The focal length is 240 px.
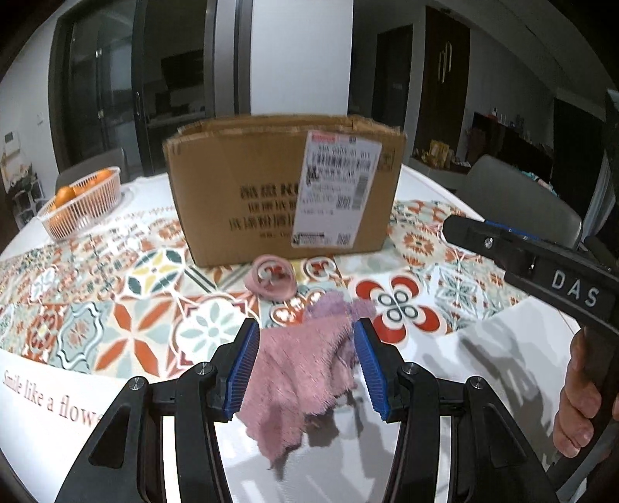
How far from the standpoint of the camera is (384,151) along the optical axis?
0.206 metres

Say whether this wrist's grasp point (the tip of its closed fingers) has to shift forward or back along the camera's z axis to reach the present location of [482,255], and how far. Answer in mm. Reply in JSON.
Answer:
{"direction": "back", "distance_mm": 27}

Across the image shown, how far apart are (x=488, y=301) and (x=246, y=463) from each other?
0.308 m

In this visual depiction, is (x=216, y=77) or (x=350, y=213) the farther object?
(x=216, y=77)

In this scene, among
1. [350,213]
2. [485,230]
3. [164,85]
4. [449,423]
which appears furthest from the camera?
[164,85]

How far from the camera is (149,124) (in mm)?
2396

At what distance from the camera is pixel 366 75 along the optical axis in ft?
8.582

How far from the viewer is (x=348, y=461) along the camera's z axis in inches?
4.71

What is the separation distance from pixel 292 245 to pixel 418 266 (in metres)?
0.160

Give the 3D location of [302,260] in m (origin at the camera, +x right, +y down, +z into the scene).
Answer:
(-0.005, -0.003, 0.281)

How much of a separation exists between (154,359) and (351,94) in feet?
12.582

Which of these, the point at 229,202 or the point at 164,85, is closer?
the point at 229,202

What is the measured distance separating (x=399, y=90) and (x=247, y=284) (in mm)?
3132

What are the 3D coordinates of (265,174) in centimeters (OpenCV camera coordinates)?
(-3.8, -8.0, 20.3)

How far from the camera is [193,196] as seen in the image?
0.660 feet

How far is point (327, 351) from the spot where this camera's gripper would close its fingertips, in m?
0.023

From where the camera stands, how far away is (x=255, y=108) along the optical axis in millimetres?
1146

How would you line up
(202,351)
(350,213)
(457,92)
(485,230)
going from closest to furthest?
(485,230), (202,351), (350,213), (457,92)

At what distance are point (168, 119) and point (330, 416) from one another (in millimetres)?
3614

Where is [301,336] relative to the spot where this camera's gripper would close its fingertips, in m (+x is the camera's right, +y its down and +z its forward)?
(-0.003, 0.012, 0.018)

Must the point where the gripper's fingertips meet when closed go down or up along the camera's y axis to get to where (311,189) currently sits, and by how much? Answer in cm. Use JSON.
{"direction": "up", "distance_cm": 10.6}

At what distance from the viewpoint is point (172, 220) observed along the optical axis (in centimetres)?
35.2

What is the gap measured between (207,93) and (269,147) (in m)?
1.581

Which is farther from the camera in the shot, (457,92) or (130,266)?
(457,92)

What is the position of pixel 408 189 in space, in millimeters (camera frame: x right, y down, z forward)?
(233, -170, 492)

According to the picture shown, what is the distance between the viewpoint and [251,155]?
0.618 feet

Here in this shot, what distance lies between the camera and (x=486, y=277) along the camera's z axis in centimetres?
26.7
